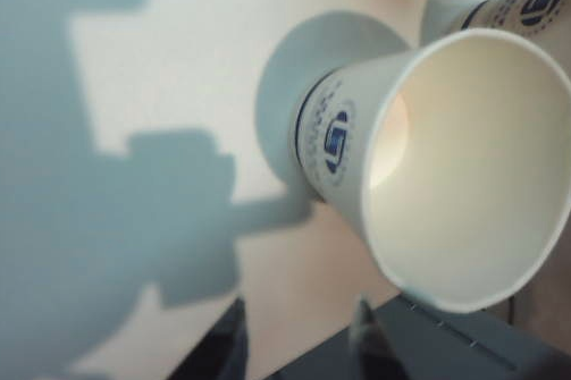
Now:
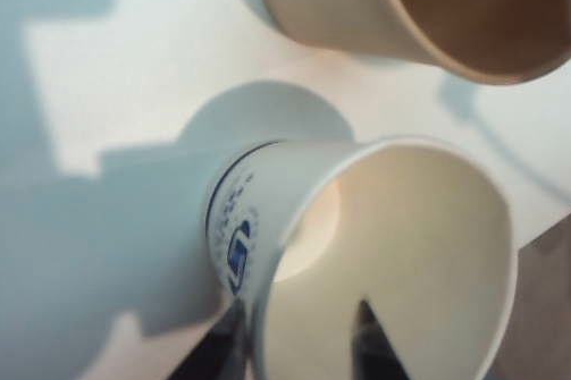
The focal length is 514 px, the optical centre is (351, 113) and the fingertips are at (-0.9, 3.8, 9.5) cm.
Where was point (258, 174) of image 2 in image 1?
[346, 80]
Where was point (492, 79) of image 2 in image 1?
out of view
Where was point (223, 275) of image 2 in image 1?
[318, 166]
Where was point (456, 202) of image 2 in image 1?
[523, 104]
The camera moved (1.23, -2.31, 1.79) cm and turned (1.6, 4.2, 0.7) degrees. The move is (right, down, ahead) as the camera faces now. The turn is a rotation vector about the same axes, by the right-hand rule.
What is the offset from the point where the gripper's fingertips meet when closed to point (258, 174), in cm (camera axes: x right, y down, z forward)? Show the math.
Same point in image 1: (346, 80)
Lens distortion: small
With the camera's turn undone = (346, 80) rotated by (-1.6, -4.2, -0.7) degrees = (308, 95)
Disparity in y = 95 − 174 = -79 px
Pixels from centre = 95 − 113 = -18 px
Depth = (focal length × move down − pixels from centre × move ahead) / disparity = (514 × (-2.31) − (-18) × 1.79) / (-79) = (-1187.34 − (-32.22)) / (-79) = -1155.12 / (-79) = 14.6 cm
Right of the camera = (x − centre x) × depth / focal length = (258 − 351) × 14.6 / 514 = -2.6 cm
Down from the camera = (y − centre y) × depth / focal length = (174 − 113) × 14.6 / 514 = 1.7 cm
From the fingertips = (right, down, depth) − fingertips = (-2.6, 1.7, 14.6) − (-0.9, 3.8, 9.5) = (-1.7, -2.1, 5.1) cm
Is that point where the fingertips would close? no
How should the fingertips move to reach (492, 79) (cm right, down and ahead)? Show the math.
Same point in image 1: out of view, so can't triangulate
Estimated depth ≈ 11.7 cm
Right of the camera = (x − centre x) × depth / focal length = (492 − 351) × 11.7 / 514 = 3.2 cm
Down from the camera = (y − centre y) × depth / focal length = (79 − 113) × 11.7 / 514 = -0.8 cm
From the fingertips = (right, down, depth) − fingertips = (3.2, -0.8, 11.7) − (-0.9, 3.8, 9.5) = (4.1, -4.6, 2.2) cm
Is that point where the fingertips would close? no
